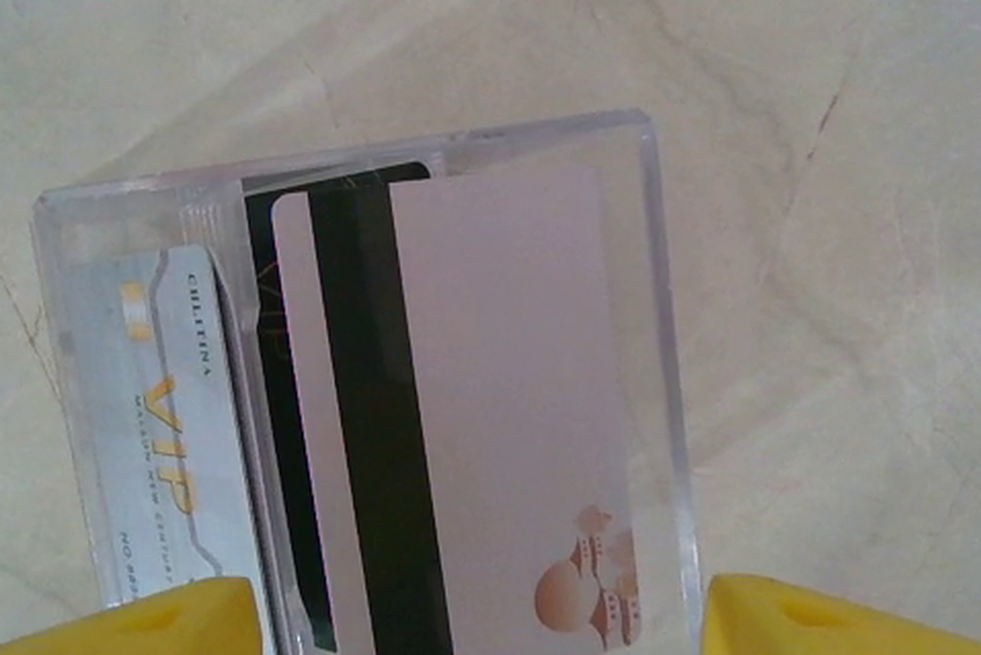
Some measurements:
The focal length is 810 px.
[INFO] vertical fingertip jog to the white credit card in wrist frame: up 0.005 m
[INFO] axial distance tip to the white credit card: 0.065 m
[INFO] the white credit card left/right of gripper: left
